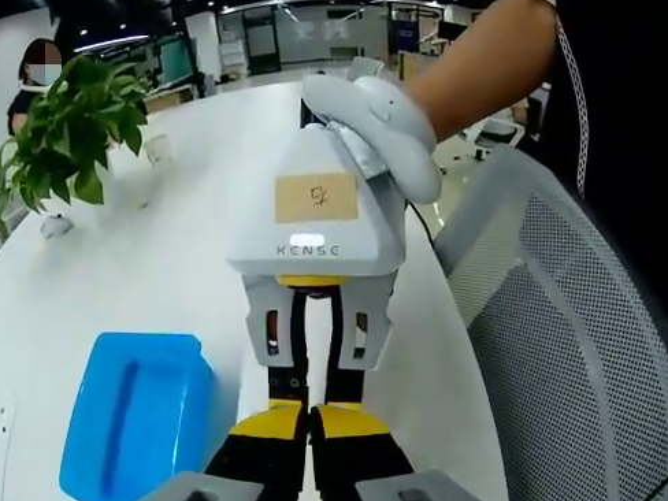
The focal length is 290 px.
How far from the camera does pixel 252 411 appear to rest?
211 millimetres

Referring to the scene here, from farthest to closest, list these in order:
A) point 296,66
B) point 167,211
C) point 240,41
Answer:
point 296,66 → point 240,41 → point 167,211

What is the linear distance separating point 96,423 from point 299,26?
643.6 centimetres

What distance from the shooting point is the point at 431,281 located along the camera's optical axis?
0.317m

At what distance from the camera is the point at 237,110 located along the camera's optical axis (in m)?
0.971

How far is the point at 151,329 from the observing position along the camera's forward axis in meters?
0.272

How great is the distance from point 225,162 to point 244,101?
0.676 metres

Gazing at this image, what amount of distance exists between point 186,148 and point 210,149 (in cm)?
10.6

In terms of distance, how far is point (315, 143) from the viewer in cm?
9.0

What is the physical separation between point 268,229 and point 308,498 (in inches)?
8.01

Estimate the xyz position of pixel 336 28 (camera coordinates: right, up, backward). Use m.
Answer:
(0.174, 4.550, -4.609)

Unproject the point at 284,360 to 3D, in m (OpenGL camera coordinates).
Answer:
(-0.028, -0.062, -0.153)

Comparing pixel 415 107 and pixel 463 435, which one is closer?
pixel 415 107

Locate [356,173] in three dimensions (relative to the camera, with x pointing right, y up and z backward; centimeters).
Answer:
(0.7, 2.4, -8.8)

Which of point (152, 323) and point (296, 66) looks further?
point (296, 66)

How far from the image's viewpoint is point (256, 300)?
153mm

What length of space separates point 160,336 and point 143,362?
0.212 feet

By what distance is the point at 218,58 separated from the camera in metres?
4.500

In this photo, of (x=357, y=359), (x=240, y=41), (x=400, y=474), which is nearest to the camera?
(x=400, y=474)

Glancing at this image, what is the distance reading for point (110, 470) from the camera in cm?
14.3

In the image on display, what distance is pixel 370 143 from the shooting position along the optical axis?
88mm

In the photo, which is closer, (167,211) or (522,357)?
(522,357)

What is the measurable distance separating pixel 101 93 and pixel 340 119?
52.2 cm
